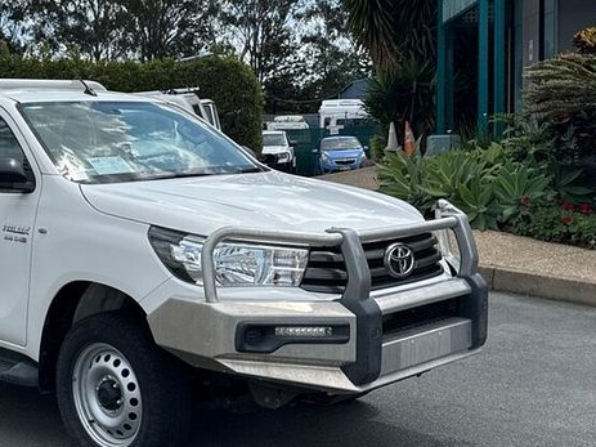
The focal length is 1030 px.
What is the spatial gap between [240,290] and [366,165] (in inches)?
1082

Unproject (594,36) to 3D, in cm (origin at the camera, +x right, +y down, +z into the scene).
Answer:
(334, -215, 1243)

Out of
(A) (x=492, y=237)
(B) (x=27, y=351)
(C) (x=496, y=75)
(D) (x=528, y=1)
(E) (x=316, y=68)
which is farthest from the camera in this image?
(E) (x=316, y=68)

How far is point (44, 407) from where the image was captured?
20.0 ft

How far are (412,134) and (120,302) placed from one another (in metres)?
18.1

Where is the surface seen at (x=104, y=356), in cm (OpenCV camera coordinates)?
(-93, 64, 491)

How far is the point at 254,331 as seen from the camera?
4.39 meters

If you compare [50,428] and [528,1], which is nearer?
[50,428]

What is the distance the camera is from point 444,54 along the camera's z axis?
20581 mm

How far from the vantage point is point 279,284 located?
4.65 meters

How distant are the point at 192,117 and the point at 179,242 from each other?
2079 mm

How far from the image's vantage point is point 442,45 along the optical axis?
2047cm

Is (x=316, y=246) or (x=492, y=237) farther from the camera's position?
(x=492, y=237)

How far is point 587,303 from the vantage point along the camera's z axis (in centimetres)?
967

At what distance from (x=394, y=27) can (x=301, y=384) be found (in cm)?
1988

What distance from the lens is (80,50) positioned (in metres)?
46.9

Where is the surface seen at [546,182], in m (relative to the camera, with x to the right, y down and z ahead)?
(2.90, -0.50, 12.85)

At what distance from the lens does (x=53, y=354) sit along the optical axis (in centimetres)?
529

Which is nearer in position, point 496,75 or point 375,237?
point 375,237

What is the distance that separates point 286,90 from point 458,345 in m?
55.1

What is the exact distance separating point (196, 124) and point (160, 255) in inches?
79.7

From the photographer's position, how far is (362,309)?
449 cm

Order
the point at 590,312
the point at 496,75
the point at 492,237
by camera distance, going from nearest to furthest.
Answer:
the point at 590,312, the point at 492,237, the point at 496,75
